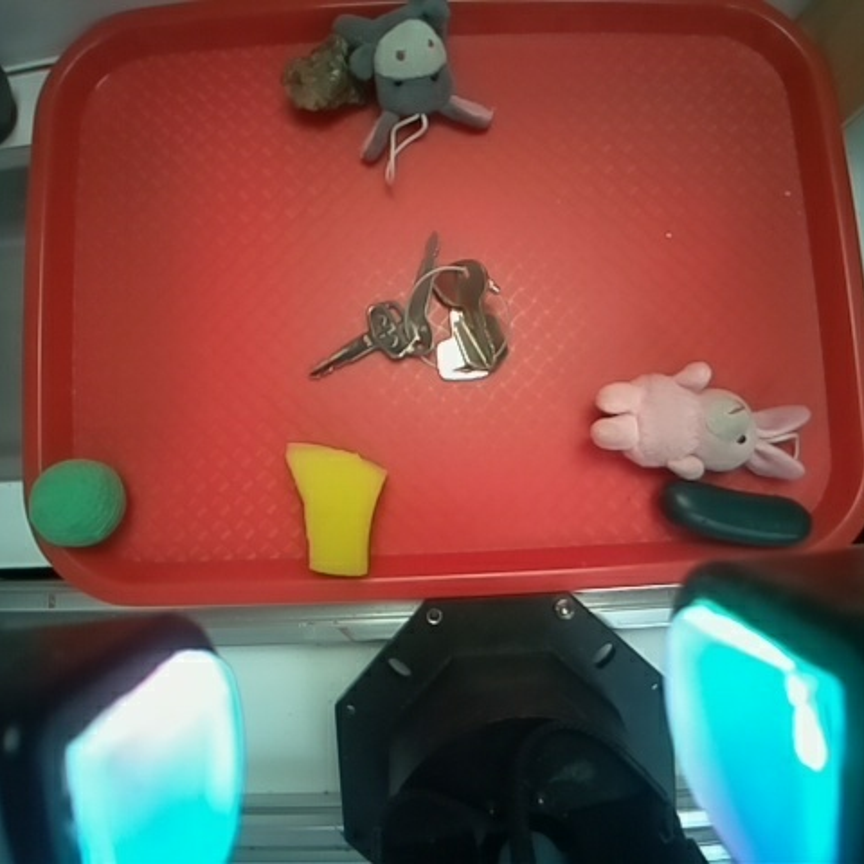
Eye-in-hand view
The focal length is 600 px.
* **the rock seen at (319,76) span across:** 0.032 metres
* **depth at the rock seen at (319,76):** 0.271 metres
